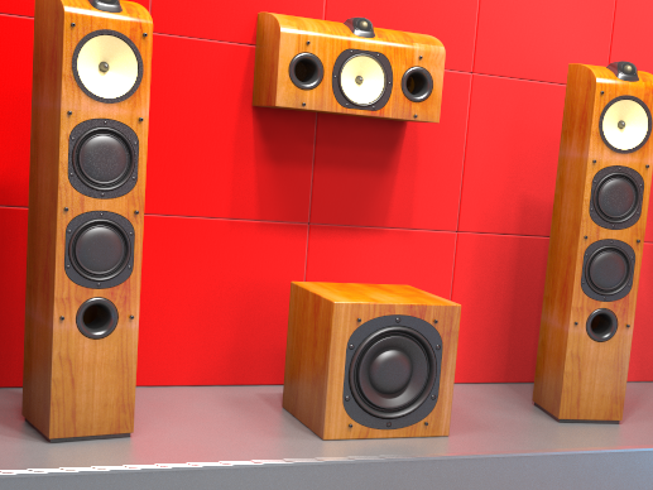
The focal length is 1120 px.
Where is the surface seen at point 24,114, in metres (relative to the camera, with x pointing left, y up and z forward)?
(0.80, 0.34, 3.11)

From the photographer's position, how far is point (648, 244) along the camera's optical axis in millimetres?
3843

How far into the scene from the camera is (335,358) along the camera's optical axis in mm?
2828

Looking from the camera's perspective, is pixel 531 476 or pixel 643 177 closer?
pixel 531 476

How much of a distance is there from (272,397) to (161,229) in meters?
0.58

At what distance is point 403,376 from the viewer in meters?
2.89

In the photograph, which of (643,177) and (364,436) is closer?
(364,436)

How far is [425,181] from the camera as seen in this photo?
353 centimetres

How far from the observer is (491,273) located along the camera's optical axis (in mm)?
3645

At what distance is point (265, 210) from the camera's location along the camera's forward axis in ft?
11.0

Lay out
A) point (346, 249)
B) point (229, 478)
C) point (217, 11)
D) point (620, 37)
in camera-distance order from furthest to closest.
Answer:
point (620, 37) > point (346, 249) > point (217, 11) > point (229, 478)

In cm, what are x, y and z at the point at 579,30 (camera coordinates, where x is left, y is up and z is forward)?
(-82, 70, 365)

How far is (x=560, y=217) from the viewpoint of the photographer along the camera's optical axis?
330 centimetres

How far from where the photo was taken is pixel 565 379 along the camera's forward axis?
10.5 feet

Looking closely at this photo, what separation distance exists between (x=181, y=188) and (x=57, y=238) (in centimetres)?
70

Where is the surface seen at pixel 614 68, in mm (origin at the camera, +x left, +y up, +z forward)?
(-817, 501, 3165)

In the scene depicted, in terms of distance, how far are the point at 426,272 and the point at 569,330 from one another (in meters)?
0.57

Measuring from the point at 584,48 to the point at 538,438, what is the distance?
1369 millimetres

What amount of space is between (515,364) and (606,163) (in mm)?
871

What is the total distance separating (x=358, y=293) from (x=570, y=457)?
71cm

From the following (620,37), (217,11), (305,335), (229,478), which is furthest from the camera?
(620,37)

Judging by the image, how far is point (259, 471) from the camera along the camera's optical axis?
2604 millimetres

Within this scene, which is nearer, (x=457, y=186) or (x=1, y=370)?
(x=1, y=370)
